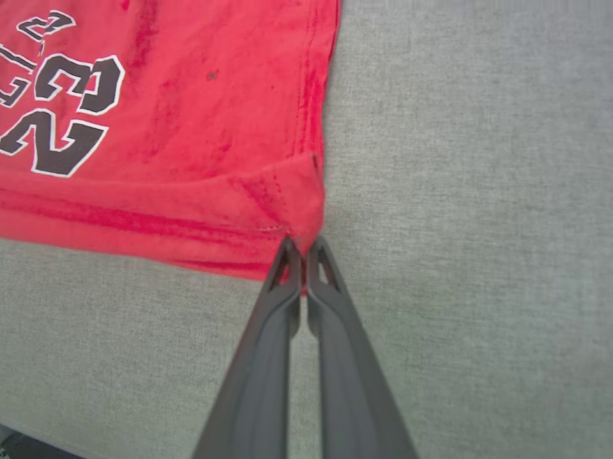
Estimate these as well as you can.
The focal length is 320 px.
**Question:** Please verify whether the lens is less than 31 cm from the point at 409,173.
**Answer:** yes

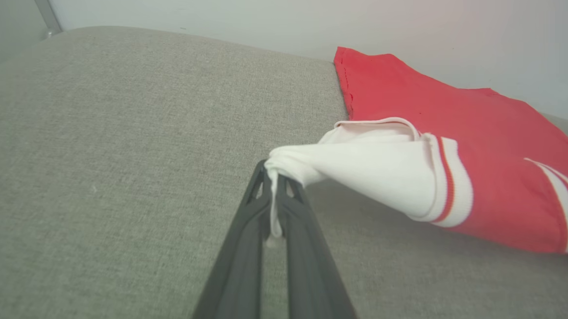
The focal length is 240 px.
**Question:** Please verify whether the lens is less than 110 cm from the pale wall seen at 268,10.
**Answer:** yes

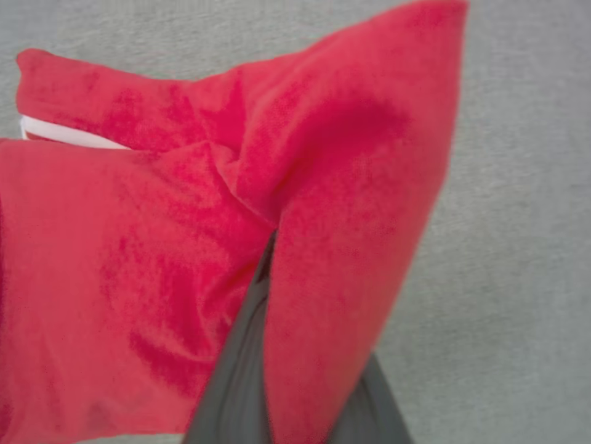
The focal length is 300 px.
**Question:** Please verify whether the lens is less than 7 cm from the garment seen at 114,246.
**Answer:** no

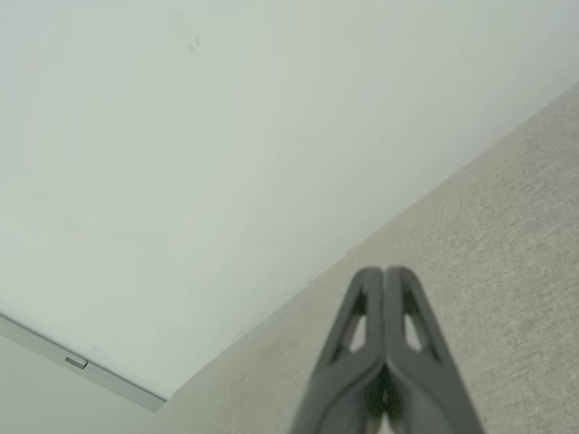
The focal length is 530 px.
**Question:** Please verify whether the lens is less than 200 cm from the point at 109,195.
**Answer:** yes

